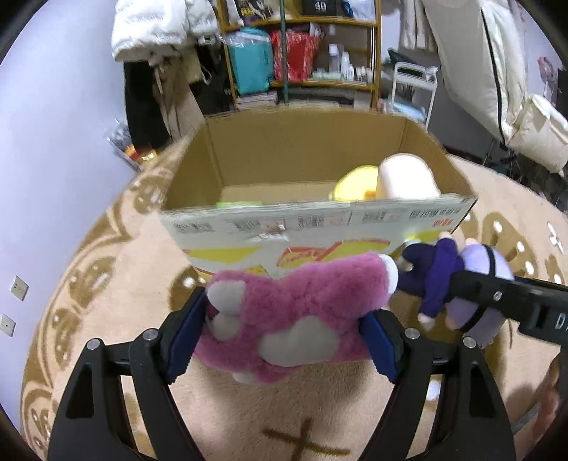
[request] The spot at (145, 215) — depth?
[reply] 30.0 centimetres
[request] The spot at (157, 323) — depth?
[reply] 18.5 centimetres
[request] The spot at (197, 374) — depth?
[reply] 15.6 centimetres
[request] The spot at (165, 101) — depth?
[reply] 78.6 centimetres
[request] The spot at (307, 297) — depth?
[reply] 8.9 centimetres
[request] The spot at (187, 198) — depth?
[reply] 17.4 centimetres
